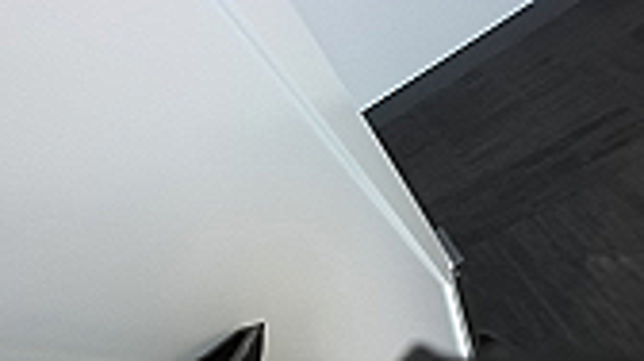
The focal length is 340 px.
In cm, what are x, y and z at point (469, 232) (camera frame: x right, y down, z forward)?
(40.0, 12.5, 85.3)

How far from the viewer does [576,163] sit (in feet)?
2.65

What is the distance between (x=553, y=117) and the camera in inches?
35.03

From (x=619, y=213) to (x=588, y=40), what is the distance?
538 millimetres

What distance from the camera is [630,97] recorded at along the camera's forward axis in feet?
2.69

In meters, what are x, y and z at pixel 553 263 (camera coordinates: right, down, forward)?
(0.534, 0.176, 0.736)

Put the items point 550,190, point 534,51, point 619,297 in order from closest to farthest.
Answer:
point 619,297
point 550,190
point 534,51

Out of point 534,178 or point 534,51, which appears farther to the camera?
point 534,51

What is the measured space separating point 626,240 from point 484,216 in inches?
10.67

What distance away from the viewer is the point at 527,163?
0.87 m

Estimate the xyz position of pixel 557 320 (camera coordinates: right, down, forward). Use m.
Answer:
(0.505, 0.282, 0.685)

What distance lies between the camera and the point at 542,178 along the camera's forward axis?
830 millimetres

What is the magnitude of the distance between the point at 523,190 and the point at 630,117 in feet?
0.98

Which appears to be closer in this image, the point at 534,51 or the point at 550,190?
the point at 550,190

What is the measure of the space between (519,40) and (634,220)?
634 mm

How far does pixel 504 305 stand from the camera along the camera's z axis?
74.2 centimetres

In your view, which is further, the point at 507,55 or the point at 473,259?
the point at 507,55

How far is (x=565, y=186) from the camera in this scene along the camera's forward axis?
31.35 inches

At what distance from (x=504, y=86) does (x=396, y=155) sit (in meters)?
0.38

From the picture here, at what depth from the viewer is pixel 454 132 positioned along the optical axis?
101.3 centimetres

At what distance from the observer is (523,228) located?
2.616ft

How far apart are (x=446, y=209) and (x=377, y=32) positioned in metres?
0.54

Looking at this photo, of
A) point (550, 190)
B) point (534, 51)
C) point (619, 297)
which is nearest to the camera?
point (619, 297)
